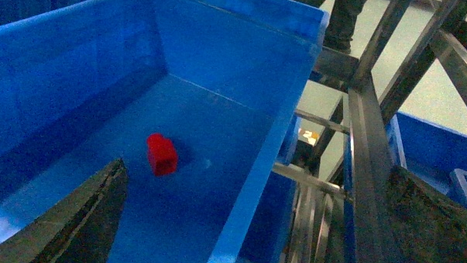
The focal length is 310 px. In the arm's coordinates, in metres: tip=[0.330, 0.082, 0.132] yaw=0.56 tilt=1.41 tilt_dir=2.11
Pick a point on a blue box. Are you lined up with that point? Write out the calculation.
Blue box: at (77, 81)
Spot straight below the gripper: below the picture
Error right in the picture ≈ -0.210 m
Error up in the picture ≈ 0.315 m
Picture right, in the arm's axes = (cos(yaw), sin(yaw)) = (cos(0.56), sin(0.56)) = (0.847, 0.531)
Picture up, in the arm's axes = (-sin(yaw), cos(yaw)) = (-0.531, 0.847)
Move = error right × picture right + error up × picture up = -0.210 × (0.847, 0.531) + 0.315 × (-0.531, 0.847) = (-0.345, 0.155) m
Target = tip + move = (0.330, 0.082) + (-0.345, 0.155) = (-0.015, 0.237) m
Distance to move = √((-0.345)² + 0.155²) = 0.378 m
Lined up (within 0.02 m)? 0.378 ≥ 0.02, so no
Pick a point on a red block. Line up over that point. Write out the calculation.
Red block: at (162, 152)
Spot straight below the gripper: below the picture
Error right in the picture ≈ -0.064 m
Error up in the picture ≈ 0.217 m
Picture right, in the arm's axes = (cos(yaw), sin(yaw)) = (cos(0.56), sin(0.56)) = (0.847, 0.531)
Picture up, in the arm's axes = (-sin(yaw), cos(yaw)) = (-0.531, 0.847)
Move = error right × picture right + error up × picture up = -0.064 × (0.847, 0.531) + 0.217 × (-0.531, 0.847) = (-0.169, 0.150) m
Target = tip + move = (0.330, 0.082) + (-0.169, 0.150) = (0.161, 0.232) m
Distance to move = √((-0.169)² + 0.150²) = 0.226 m
Already lined up (within 0.02 m)? 0.226 ≥ 0.02, so no
